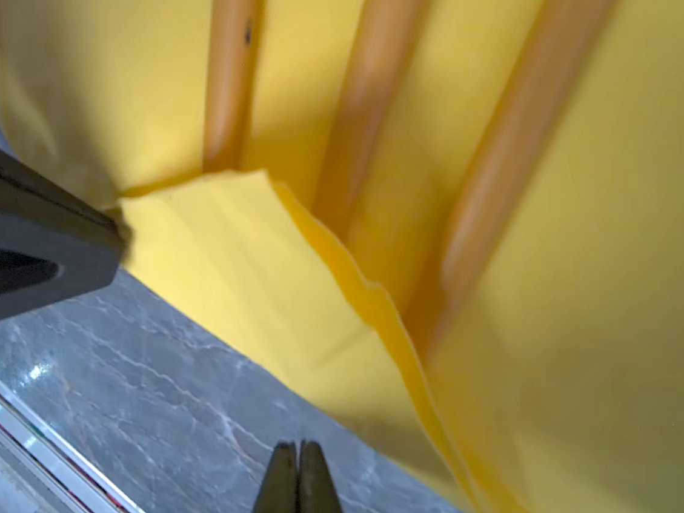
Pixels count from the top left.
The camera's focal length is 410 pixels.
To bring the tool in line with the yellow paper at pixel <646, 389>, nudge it right.
